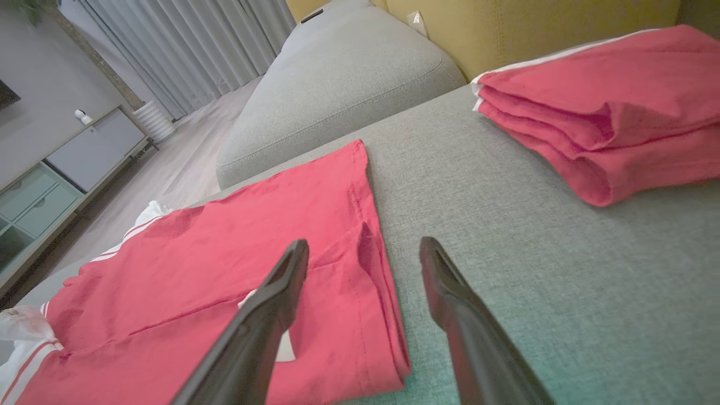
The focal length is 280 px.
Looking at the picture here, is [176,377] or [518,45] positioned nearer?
[176,377]

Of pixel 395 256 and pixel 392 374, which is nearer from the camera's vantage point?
pixel 392 374

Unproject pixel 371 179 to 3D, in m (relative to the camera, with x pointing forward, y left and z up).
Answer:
(0.235, -0.009, 0.039)

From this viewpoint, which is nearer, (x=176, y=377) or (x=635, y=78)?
(x=635, y=78)

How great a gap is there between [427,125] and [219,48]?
3.798 meters

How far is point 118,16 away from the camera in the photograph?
2.807 m

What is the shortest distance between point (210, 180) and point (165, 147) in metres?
1.627

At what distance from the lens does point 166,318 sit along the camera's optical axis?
0.209 metres

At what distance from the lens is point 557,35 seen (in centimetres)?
38.9

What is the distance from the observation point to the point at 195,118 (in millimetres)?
3102

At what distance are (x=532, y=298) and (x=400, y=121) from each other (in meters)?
0.240

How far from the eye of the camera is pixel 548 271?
13.2 cm

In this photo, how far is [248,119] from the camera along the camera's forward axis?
64.2cm

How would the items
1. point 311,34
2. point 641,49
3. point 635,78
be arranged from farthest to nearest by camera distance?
point 311,34, point 641,49, point 635,78

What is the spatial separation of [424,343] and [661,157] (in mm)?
139

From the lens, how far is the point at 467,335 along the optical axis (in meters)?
0.068

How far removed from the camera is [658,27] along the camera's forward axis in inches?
15.12

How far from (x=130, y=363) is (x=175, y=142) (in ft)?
10.117

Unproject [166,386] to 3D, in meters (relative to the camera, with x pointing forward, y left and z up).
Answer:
(0.167, 0.120, -0.101)

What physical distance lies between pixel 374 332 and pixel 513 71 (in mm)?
221

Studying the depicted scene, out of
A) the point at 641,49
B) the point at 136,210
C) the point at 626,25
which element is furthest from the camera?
the point at 136,210

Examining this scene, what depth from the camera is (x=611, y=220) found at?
13.6 centimetres

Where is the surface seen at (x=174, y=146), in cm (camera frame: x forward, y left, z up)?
(254.5, 173.5, 72.9)
